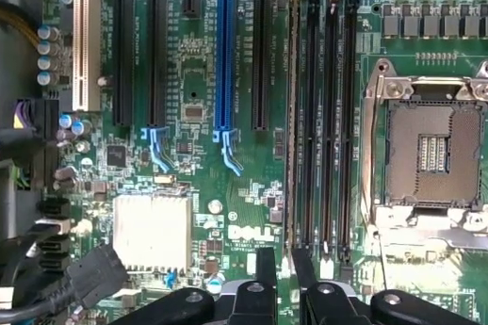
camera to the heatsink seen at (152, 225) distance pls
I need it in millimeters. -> about 212 millimeters
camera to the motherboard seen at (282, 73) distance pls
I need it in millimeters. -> about 212 millimeters
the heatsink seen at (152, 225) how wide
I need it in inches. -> about 1.7 inches
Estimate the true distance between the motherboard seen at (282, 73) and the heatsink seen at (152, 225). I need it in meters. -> about 0.115 meters
